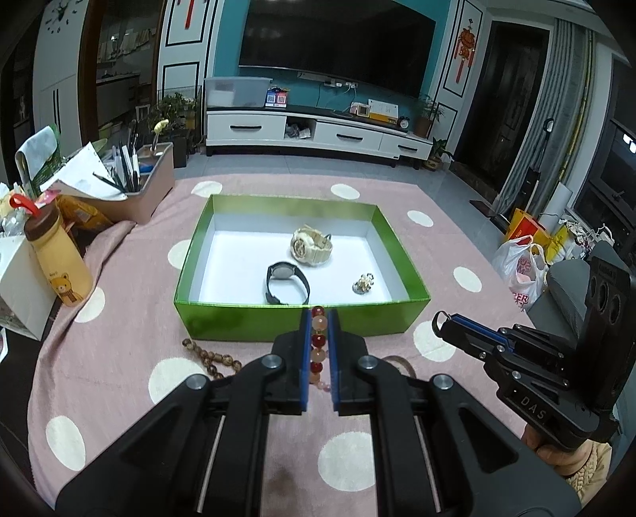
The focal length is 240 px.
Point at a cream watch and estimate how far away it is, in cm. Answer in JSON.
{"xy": [312, 247], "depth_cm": 34.7}
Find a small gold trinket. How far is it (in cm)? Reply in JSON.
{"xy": [364, 283], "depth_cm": 33.6}
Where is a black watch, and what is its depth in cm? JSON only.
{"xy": [286, 282], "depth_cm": 33.6}
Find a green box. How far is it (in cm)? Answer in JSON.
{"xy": [282, 321], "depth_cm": 23.4}
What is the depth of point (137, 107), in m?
2.32
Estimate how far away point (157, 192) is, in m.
0.40
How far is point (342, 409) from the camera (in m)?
0.07
